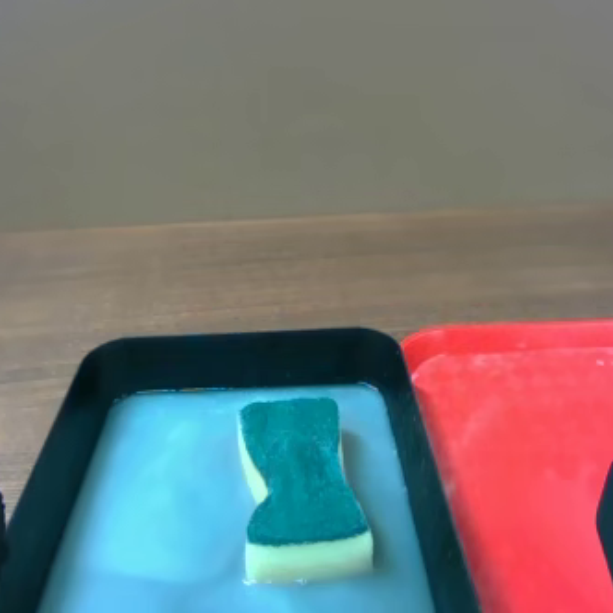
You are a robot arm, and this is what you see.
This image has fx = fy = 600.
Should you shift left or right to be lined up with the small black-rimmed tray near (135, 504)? Left.
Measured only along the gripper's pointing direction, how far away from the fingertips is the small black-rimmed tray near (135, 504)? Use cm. 15.1 cm.
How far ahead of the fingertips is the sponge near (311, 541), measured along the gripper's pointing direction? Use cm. 10.7 cm.
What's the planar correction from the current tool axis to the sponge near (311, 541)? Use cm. Right 0.5 cm, down 13.6 cm.
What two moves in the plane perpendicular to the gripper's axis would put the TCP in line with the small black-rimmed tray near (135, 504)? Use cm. Left 8.3 cm, down 16.2 cm.
